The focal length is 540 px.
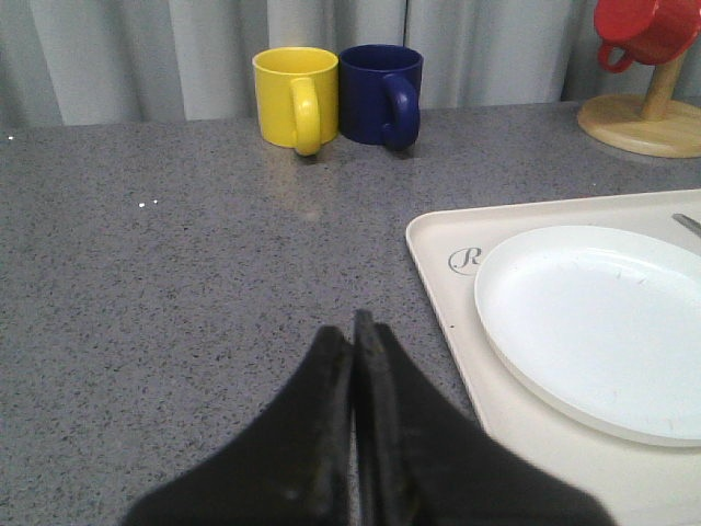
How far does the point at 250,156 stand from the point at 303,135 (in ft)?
0.237

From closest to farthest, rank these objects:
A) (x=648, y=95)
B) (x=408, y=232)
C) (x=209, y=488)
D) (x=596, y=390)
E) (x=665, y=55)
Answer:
(x=209, y=488)
(x=596, y=390)
(x=408, y=232)
(x=665, y=55)
(x=648, y=95)

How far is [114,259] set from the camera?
0.414 m

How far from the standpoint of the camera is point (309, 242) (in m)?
0.432

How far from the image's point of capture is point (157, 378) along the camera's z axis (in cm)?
32.1

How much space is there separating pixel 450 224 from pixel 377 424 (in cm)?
37.6

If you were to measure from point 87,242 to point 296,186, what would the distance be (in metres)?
0.182

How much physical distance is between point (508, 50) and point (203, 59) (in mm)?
351

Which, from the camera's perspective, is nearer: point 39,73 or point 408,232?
point 408,232

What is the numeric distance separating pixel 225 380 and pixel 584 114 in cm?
50.3

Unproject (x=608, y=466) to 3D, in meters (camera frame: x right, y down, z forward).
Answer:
(0.131, 0.116, 0.276)

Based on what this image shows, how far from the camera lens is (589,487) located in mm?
267

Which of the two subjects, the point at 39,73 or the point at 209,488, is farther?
the point at 39,73

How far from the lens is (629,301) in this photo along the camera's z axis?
372 mm

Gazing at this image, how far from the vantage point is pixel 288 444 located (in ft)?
0.230

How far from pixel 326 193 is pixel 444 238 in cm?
12.2

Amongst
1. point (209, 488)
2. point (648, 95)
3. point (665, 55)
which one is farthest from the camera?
point (648, 95)

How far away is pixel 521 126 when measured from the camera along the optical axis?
613mm

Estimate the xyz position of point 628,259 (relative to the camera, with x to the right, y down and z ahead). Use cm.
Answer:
(20.5, 1.5, 40.2)

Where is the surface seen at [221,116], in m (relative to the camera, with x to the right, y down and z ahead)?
(-0.152, -0.143, 0.633)

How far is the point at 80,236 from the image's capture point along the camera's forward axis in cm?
43.8

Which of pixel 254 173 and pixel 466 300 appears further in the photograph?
pixel 254 173

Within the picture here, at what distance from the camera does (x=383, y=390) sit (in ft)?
0.282
